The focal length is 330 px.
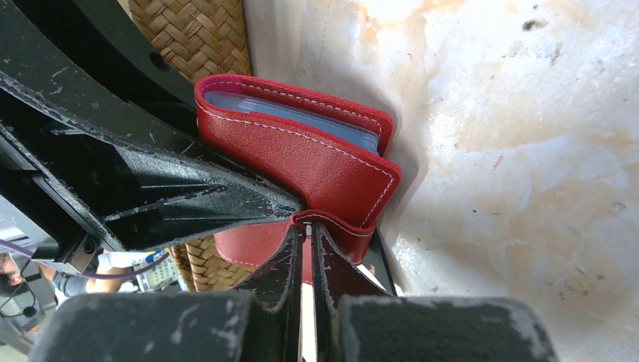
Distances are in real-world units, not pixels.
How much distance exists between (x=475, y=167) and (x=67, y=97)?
0.12 metres

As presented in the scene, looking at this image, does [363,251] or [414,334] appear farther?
[363,251]

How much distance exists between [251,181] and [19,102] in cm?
7.4

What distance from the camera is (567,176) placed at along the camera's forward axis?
0.251 feet

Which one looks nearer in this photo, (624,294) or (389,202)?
(624,294)

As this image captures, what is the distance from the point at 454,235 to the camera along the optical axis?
0.358 ft

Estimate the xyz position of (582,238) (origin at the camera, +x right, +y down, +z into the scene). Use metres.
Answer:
(0.063, 0.013, 0.078)

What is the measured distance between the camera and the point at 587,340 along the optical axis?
0.272 feet

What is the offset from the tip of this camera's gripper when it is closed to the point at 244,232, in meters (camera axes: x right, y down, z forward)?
(-0.032, 0.003, 0.007)

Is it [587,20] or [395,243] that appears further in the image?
[395,243]

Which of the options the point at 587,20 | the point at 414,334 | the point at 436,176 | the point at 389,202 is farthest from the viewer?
the point at 389,202

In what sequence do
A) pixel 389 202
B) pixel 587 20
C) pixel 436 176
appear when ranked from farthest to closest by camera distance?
pixel 389 202
pixel 436 176
pixel 587 20

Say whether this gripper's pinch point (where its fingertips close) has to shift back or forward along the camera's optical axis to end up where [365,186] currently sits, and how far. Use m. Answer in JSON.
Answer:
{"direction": "back", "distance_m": 0.028}

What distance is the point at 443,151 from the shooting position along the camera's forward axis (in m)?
0.10

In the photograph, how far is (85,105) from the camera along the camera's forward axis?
100mm

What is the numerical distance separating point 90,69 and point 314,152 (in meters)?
0.09

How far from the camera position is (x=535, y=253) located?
8.8 cm

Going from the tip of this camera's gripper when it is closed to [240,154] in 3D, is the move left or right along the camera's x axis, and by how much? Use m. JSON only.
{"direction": "left", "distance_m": 0.026}

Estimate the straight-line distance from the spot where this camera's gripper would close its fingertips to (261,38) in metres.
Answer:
0.11

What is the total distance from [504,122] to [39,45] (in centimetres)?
13.2

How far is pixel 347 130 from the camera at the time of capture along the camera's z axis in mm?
120

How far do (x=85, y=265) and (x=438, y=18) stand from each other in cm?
16.2

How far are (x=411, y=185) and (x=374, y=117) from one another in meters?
0.03

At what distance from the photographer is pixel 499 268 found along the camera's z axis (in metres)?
0.10

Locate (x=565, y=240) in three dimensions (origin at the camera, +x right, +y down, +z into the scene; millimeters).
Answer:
(62, 14, 81)

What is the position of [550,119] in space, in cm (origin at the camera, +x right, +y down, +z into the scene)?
(5.5, -1.5, 7.6)

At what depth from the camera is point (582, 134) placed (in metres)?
0.07
